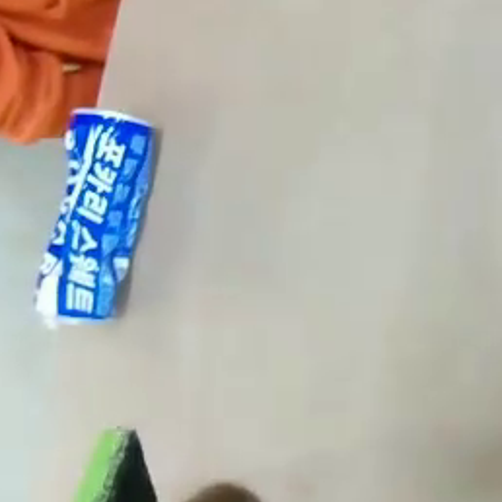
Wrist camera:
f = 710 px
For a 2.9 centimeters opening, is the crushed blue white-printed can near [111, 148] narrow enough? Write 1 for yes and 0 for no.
0
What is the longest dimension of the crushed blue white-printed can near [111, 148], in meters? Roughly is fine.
0.12 meters
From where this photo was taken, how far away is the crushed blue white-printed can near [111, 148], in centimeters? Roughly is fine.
40 centimeters
